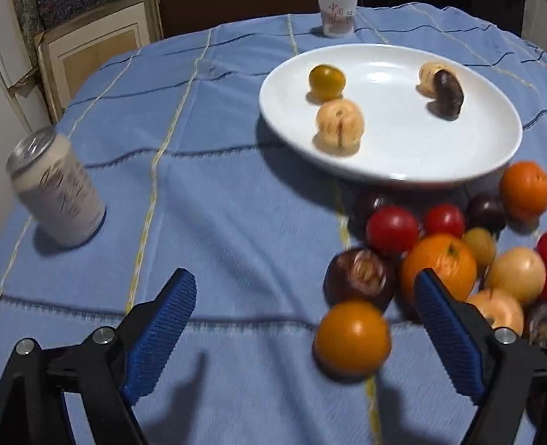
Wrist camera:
Question: From where this photo was taken, how far away is the white plate located at (x=484, y=142)? Measure in m. Round it.
Answer: It's about 0.23 m away.

Question: What depth does the camera see the point at (x=64, y=316) at? Measure in m. Round it.
Answer: Somewhere near 0.19 m.

Question: Find out if the point at (x=470, y=264) is farther than 0.083 m from the camera
Reply YES or NO.
Answer: YES

Question: Estimate depth: the small orange fruit located at (x=352, y=339). Measure in m. Round it.
Answer: Roughly 0.13 m.

Question: Are the camera and the point at (x=540, y=232) separated by more than 0.1 m? Reply YES or NO.
Answer: YES

